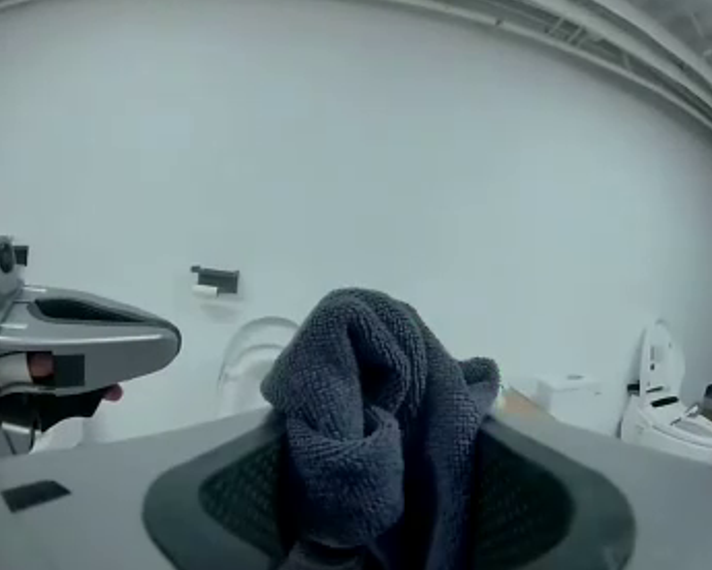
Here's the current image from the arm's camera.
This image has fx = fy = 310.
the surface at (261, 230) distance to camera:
1.221 m.
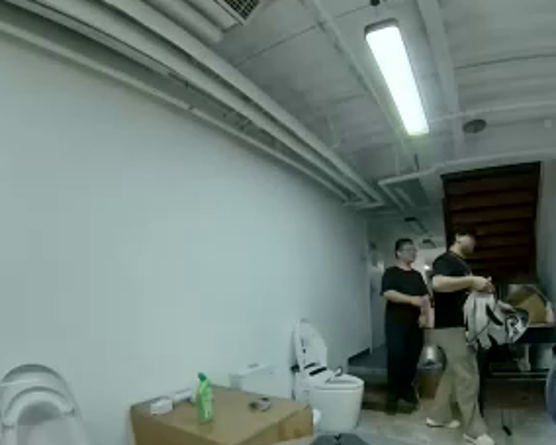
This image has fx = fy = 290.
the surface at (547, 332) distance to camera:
1.718 m.
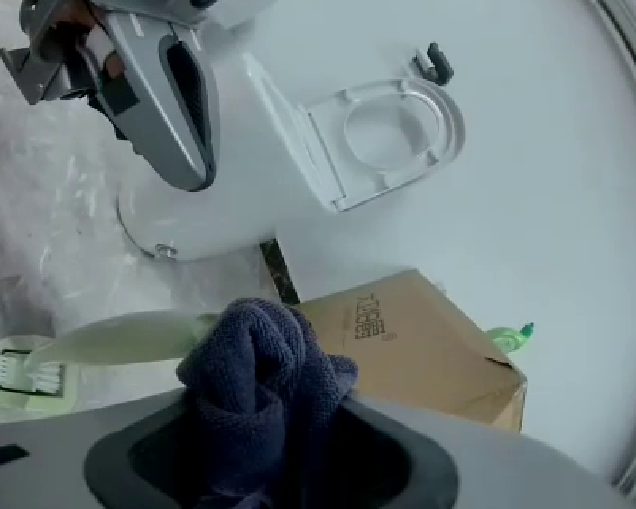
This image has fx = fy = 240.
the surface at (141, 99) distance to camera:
0.084 m.
